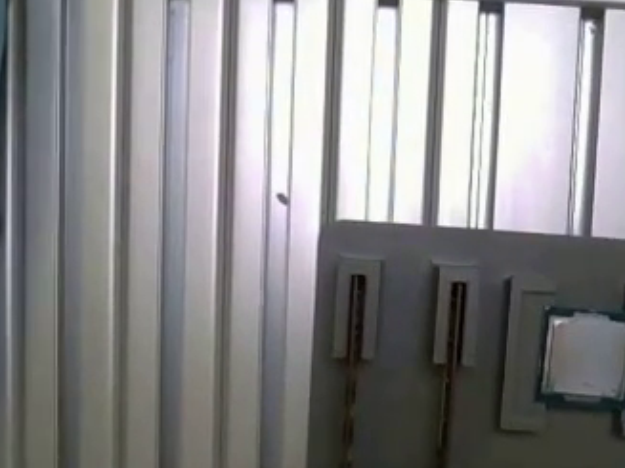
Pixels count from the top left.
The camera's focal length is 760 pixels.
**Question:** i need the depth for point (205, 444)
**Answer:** about 299 millimetres

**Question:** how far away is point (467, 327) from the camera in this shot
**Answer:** about 265 millimetres

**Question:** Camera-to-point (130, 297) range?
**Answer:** about 303 millimetres

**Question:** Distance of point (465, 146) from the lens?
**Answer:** about 294 millimetres

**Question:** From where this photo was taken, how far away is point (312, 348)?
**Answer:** about 292 millimetres

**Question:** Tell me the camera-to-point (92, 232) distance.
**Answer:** about 305 millimetres

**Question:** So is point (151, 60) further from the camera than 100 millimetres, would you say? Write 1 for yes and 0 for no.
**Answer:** 1

